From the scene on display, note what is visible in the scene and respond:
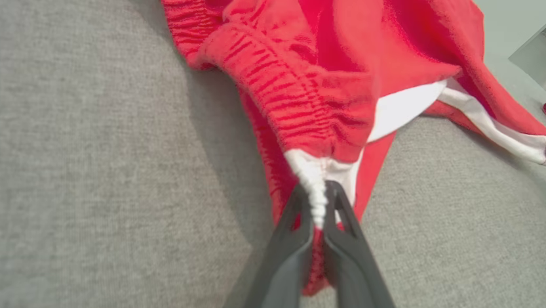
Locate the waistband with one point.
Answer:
(318, 173)

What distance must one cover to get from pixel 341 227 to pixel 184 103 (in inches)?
3.43

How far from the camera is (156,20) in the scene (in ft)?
0.54

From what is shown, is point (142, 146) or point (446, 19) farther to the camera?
point (446, 19)

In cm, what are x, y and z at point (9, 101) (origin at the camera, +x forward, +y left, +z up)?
(11.2, 8.6, 1.7)

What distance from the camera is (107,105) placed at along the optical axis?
12.4cm

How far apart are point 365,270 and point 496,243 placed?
146mm

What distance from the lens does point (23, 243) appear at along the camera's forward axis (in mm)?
89

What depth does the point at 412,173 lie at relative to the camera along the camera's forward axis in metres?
0.17

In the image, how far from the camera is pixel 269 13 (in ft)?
0.41

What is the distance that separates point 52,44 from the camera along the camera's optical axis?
0.13m

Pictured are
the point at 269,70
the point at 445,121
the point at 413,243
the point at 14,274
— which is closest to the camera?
the point at 14,274

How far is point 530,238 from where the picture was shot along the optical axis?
0.591ft

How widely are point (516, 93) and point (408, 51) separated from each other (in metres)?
0.27

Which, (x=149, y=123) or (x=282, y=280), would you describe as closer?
(x=282, y=280)

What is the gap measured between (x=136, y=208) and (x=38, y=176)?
0.095ft

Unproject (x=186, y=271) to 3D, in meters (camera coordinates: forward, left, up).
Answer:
(0.100, 0.026, -0.036)

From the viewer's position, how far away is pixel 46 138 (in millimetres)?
109
